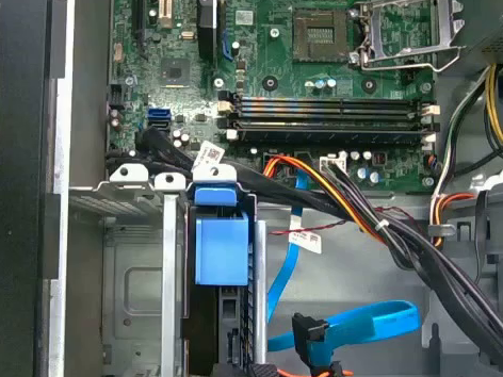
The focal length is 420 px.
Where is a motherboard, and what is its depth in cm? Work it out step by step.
Position in the image: (237, 53)
Endpoints: (111, 76), (433, 76)
Span in the image = 433 - 111 = 322 px
Physical span ~ 24.1 cm
Depth = focal length * physical span / span in the image = 420 * 24.1 / 322 = 31.4 cm
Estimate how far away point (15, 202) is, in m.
0.151
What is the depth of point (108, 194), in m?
0.193
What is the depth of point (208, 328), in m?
0.171
